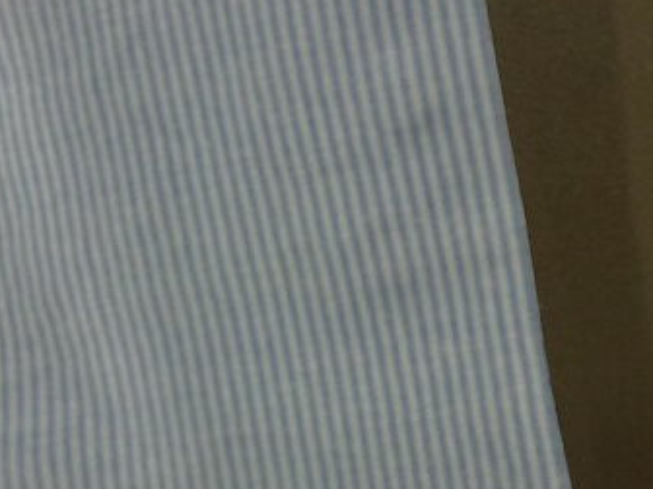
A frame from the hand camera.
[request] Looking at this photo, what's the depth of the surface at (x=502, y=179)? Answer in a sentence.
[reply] The camera is separated from the surface at (x=502, y=179) by 0.150m.
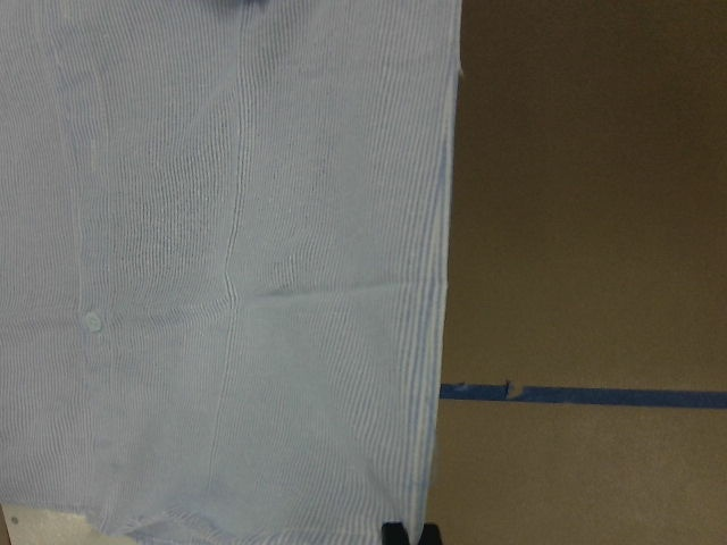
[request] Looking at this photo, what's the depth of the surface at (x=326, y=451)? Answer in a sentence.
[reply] The camera is separated from the surface at (x=326, y=451) by 0.259m.
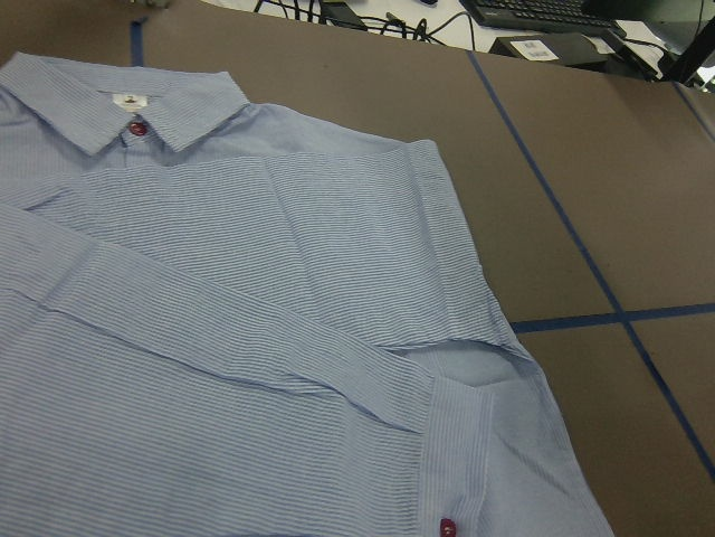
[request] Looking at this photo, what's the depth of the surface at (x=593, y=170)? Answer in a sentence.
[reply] The camera is separated from the surface at (x=593, y=170) by 0.598m.
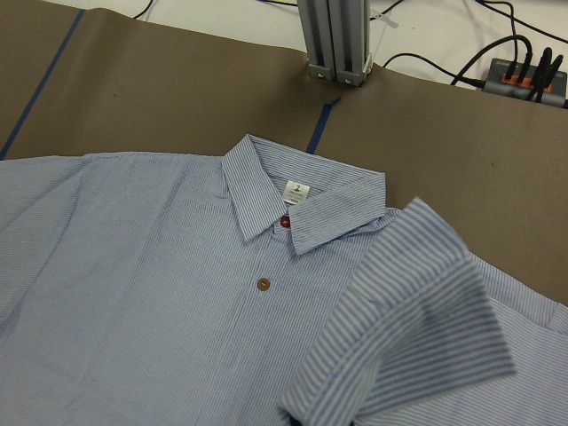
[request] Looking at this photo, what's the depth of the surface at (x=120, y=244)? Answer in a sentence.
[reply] The camera is separated from the surface at (x=120, y=244) by 0.469m.
